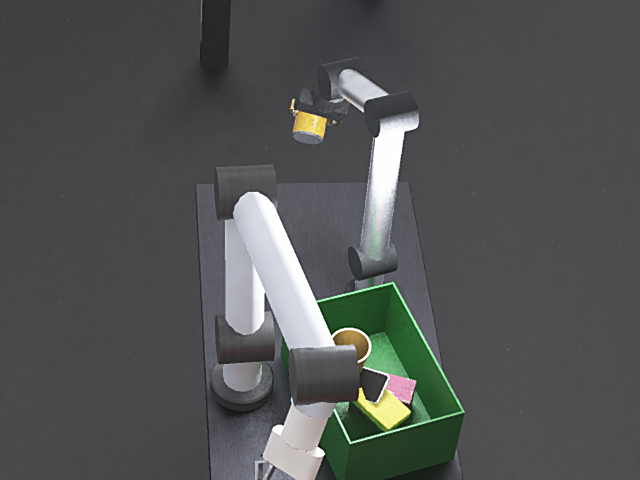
- the sponge at (x=383, y=411) distance from lens: 3.31 metres
- point (x=434, y=42) camera range: 5.39 metres
- point (x=331, y=333) depth (from camera): 3.53 metres
